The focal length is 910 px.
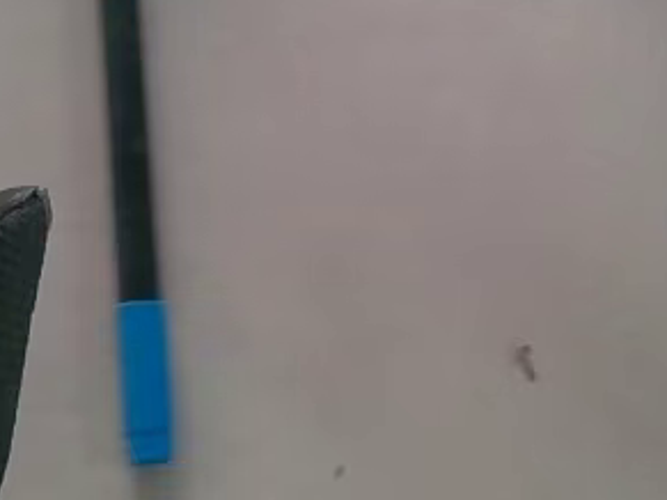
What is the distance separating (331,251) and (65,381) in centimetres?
6.6

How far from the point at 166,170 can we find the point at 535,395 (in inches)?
3.90

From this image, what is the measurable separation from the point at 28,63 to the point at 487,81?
0.386 ft

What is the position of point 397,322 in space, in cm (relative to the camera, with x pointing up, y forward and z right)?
(-1.6, 21.0, 1.4)

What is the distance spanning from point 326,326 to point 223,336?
0.024m

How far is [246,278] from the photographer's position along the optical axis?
8.03 inches

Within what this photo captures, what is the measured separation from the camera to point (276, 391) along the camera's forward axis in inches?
7.78

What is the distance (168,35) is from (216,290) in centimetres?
6.6

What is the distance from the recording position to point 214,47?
0.221 m

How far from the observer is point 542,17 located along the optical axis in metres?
0.254

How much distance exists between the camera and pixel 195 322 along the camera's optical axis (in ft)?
0.648

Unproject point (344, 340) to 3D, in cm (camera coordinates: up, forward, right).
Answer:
(-2.0, 20.6, 0.2)

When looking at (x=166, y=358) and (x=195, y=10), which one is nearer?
(x=166, y=358)

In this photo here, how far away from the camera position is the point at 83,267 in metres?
0.194

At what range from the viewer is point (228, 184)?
0.210 meters

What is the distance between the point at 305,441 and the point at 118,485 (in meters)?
0.040

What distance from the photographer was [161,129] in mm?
210

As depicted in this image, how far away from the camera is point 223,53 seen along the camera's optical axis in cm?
22.1

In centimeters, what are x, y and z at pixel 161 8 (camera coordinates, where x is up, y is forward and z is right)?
(6.1, 22.0, -4.3)
